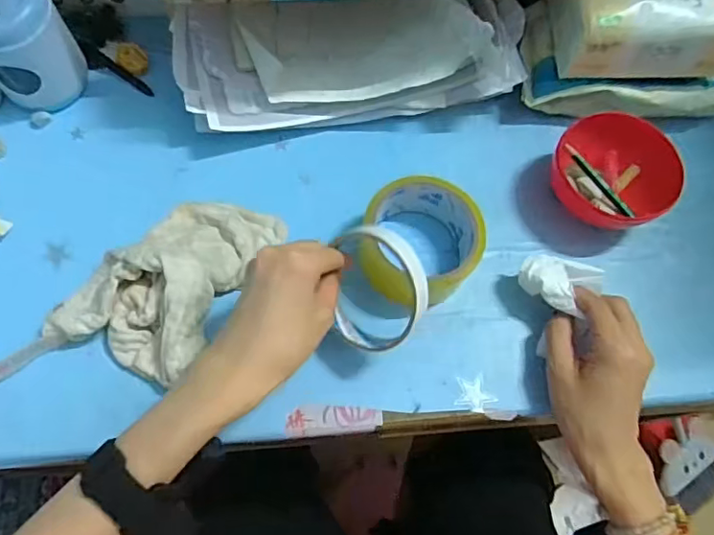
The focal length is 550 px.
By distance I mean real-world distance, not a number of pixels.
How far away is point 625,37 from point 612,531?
1.199 feet

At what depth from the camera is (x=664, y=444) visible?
1.100 meters

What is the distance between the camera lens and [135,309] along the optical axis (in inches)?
15.59

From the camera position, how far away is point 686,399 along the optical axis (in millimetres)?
587

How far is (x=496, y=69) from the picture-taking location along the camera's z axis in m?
0.492

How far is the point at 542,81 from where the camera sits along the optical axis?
49.3cm

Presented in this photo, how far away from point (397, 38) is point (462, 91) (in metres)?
0.078

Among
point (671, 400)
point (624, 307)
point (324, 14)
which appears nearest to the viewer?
point (624, 307)

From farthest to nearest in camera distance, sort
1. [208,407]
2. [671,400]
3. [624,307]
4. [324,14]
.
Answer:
[671,400] → [324,14] → [624,307] → [208,407]

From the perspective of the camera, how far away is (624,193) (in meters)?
0.489

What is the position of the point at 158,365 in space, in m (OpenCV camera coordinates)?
(-0.143, 0.071, 0.390)

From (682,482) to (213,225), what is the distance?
1.087 meters

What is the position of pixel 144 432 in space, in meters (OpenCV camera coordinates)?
(-0.124, 0.096, 0.315)

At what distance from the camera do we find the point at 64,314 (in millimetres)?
389

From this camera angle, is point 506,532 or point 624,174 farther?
point 506,532

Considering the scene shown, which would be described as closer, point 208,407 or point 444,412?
point 208,407

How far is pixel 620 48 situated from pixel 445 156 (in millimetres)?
158

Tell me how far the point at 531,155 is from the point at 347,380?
10.44 inches

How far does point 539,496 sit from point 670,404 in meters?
0.172

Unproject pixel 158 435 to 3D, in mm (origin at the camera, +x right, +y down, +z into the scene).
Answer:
(-115, 97, 312)

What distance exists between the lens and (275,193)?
0.472m

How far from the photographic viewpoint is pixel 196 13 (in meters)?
0.457

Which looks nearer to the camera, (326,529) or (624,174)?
(624,174)
